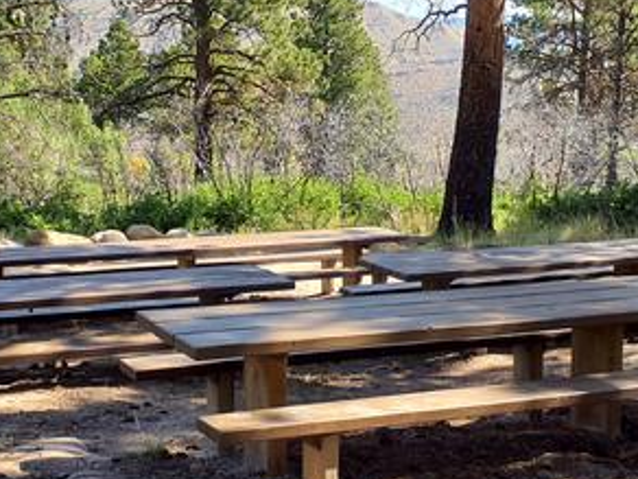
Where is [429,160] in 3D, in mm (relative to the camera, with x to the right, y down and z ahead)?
(2177, -1548, 25147)

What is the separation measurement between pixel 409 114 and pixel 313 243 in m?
45.9

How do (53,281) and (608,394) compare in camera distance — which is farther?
(53,281)

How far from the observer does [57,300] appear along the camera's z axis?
6340 mm

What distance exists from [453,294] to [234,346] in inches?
59.1

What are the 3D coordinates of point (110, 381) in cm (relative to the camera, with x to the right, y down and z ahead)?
(-117, 80, 706)

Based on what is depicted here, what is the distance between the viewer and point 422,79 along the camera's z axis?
234 feet

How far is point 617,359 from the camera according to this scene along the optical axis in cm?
546

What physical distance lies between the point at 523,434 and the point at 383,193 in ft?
39.5

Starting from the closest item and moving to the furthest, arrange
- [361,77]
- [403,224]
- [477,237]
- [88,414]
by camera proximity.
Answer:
1. [88,414]
2. [477,237]
3. [403,224]
4. [361,77]

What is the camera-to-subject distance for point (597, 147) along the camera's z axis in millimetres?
22002

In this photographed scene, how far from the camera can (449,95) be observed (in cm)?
6662

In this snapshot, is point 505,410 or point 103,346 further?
point 103,346

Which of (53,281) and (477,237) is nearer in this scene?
(53,281)

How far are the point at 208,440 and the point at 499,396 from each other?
1.54m

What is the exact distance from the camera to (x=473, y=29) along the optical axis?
1231cm

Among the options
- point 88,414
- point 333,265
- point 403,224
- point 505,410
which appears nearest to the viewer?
point 505,410

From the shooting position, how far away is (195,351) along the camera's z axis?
4403 millimetres

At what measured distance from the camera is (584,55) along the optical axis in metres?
24.0

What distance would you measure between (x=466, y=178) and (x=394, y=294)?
6952 mm

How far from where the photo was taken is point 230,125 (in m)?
24.8

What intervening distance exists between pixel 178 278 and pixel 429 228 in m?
8.13

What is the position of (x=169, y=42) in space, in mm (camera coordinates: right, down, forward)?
(-3233, -4237, 27408)
